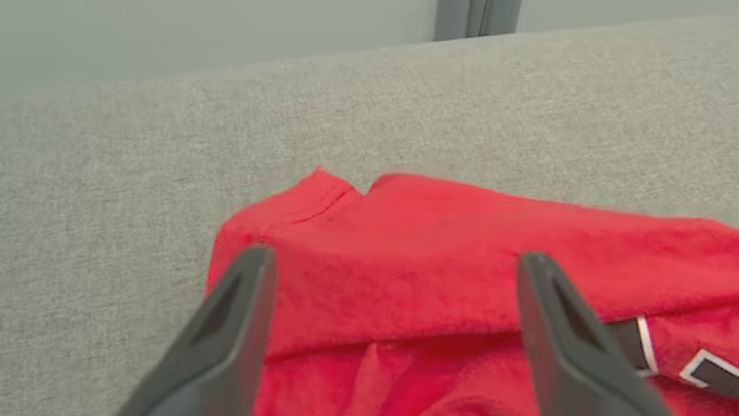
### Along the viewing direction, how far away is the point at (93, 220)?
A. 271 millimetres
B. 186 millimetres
A

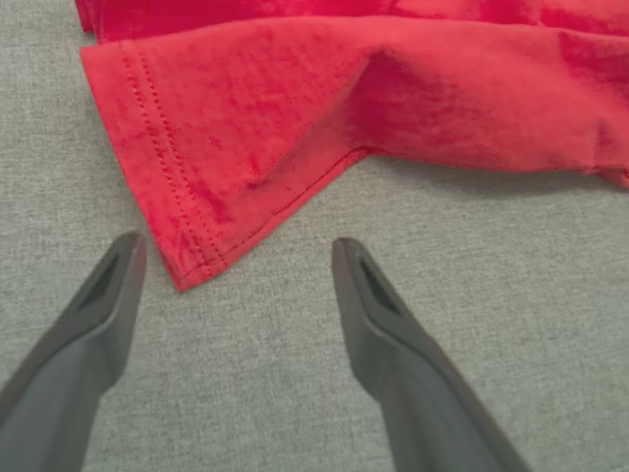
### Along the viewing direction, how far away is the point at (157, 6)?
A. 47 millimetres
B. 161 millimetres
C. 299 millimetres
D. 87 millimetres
B

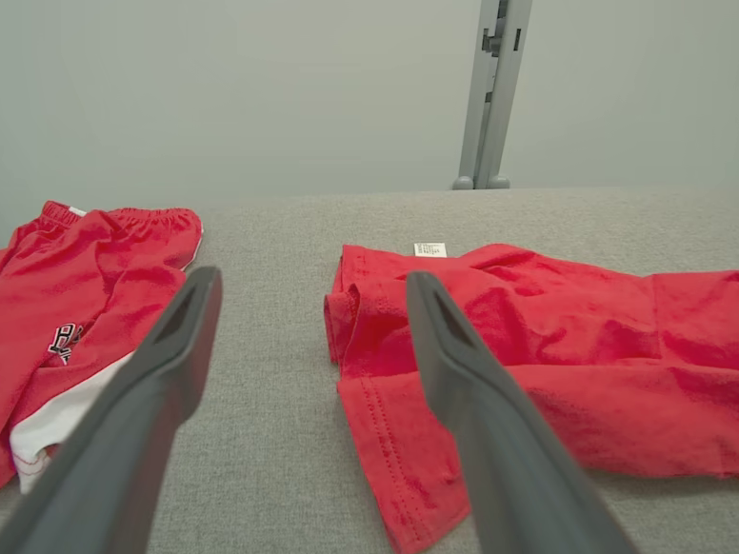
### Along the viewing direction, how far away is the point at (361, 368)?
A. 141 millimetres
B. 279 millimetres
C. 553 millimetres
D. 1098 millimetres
B

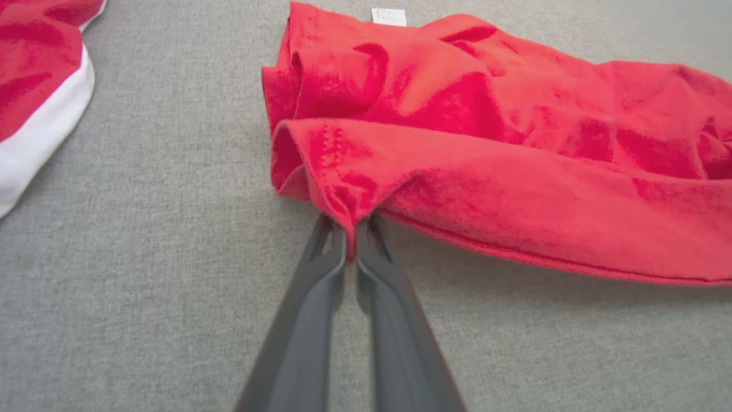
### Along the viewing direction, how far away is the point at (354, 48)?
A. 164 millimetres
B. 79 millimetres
A

